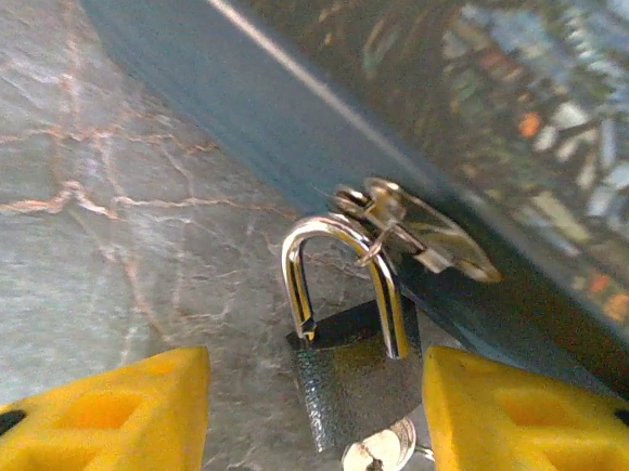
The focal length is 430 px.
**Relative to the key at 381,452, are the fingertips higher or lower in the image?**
higher

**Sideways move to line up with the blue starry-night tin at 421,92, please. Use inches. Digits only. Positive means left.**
-0.5

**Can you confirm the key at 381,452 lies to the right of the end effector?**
yes

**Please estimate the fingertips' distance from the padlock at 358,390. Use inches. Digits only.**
0.4

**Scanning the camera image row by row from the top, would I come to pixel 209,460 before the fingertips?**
no

